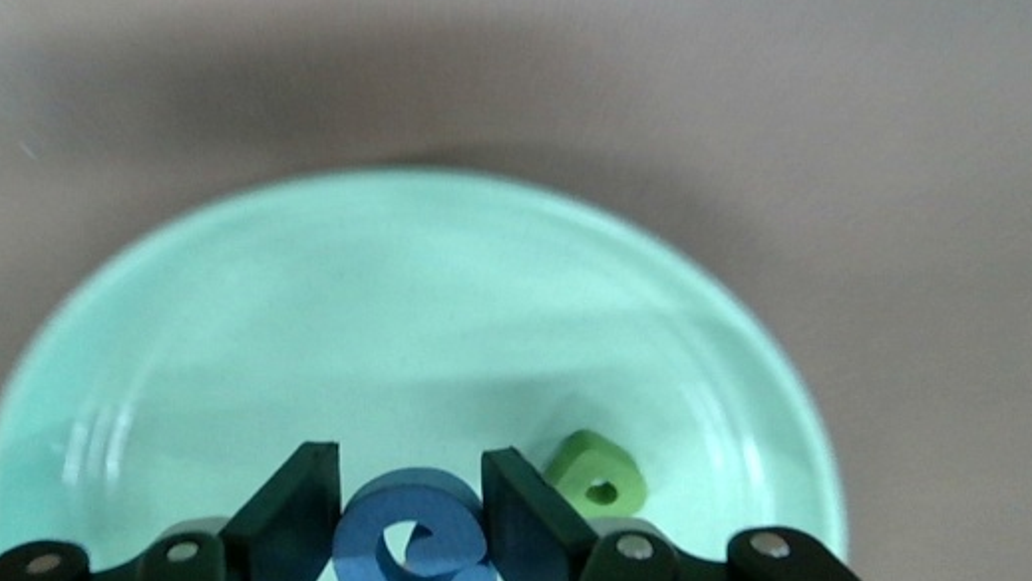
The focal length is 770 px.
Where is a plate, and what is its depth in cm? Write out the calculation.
Position in the image: (410, 315)
Edges: (14, 372), (787, 360)
Size in pixels = √((787 − 14)² + (372 − 360)²) = 773 px
Actual size ≈ 16.9 cm
Distance = focal length × actual size ÷ size in pixels = 770 × 16.9 ÷ 773 = 16.8 cm
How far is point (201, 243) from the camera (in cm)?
16.5
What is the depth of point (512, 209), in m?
0.17
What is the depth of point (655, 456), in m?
0.19
